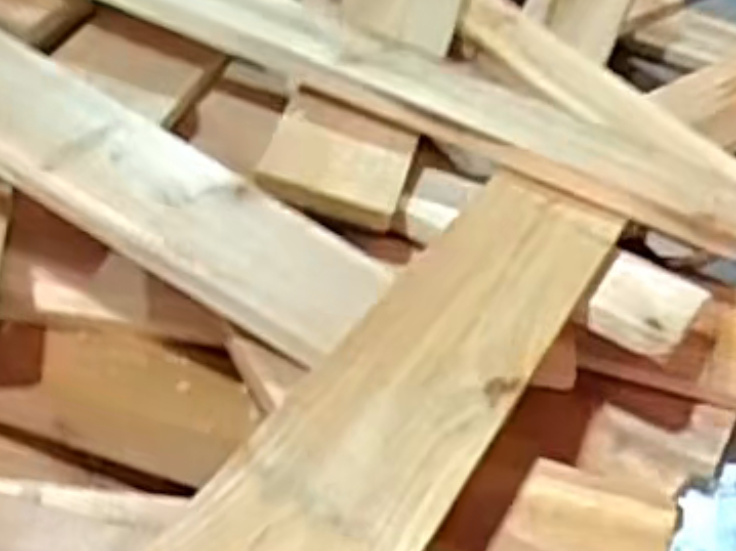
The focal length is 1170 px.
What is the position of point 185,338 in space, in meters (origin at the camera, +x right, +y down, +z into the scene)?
(-0.097, 0.034, 0.632)

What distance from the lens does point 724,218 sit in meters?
0.70

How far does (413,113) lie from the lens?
2.253 feet

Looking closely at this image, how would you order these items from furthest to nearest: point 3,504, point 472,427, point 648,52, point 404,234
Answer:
point 648,52 > point 404,234 > point 3,504 > point 472,427

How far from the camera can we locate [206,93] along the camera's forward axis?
0.72 metres

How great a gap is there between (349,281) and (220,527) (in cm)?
17.8

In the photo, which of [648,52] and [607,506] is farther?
[648,52]

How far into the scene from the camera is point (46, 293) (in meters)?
0.62

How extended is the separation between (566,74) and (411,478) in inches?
17.36

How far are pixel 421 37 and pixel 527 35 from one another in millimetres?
80

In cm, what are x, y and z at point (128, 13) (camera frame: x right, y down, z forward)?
(-14.2, -15.6, 69.9)

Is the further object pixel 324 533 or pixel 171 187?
pixel 171 187

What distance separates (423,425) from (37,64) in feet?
0.93

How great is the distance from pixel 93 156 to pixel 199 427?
0.458 ft

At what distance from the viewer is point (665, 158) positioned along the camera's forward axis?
0.74 metres

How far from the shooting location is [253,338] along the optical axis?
1.782 ft

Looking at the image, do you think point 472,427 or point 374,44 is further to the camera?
point 374,44

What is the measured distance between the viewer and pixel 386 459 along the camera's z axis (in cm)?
46.7

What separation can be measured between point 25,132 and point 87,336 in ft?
0.37

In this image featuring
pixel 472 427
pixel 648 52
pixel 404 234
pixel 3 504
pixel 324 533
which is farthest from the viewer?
pixel 648 52

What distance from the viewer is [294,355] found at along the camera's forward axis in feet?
1.76

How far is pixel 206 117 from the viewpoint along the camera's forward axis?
71.2cm

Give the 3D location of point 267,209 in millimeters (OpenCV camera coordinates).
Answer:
(-50, -33, 593)
